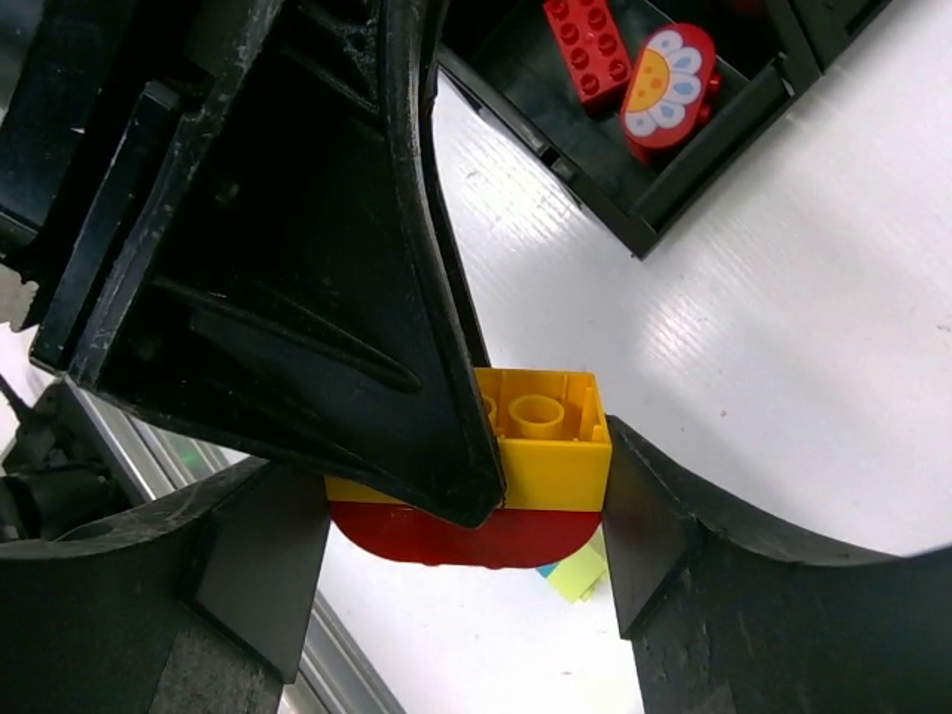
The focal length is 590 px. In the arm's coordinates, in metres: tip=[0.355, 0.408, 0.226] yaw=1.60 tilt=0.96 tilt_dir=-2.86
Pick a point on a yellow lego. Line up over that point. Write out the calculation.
Yellow lego: at (546, 415)
Spot straight below the gripper: (465, 427)
Error right in the picture ≈ 0.021 m
Error up in the picture ≈ 0.003 m
Picture right, in the arm's axes = (cos(yaw), sin(yaw)) = (cos(1.60), sin(1.60)) = (-0.029, 1.000)
Picture up, in the arm's axes = (-sin(yaw), cos(yaw)) = (-1.000, -0.029)
Move = error right × picture right + error up × picture up = 0.021 × (-0.029, 1.000) + 0.003 × (-1.000, -0.029) = (-0.004, 0.021) m
Goal = tip + move = (0.355, 0.408) + (-0.004, 0.021) = (0.351, 0.429) m
Length of the move = √((-0.004)² + 0.021²) = 0.021 m
Lined up before moving (within 0.02 m)? 0.021 ≥ 0.02, so no
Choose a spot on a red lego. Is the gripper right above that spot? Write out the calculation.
Red lego: at (592, 51)
Spot straight below the gripper: (465, 427)
Error right in the picture ≈ 0.004 m
Error up in the picture ≈ 0.192 m
Picture right, in the arm's axes = (cos(yaw), sin(yaw)) = (cos(1.60), sin(1.60)) = (-0.029, 1.000)
Picture up, in the arm's axes = (-sin(yaw), cos(yaw)) = (-1.000, -0.029)
Move = error right × picture right + error up × picture up = 0.004 × (-0.029, 1.000) + 0.192 × (-1.000, -0.029) = (-0.192, -0.002) m
Goal = tip + move = (0.355, 0.408) + (-0.192, -0.002) = (0.163, 0.406) m
Length of the move = √((-0.192)² + (-0.002)²) = 0.192 m
Lined up (within 0.02 m)? 0.192 ≥ 0.02, so no
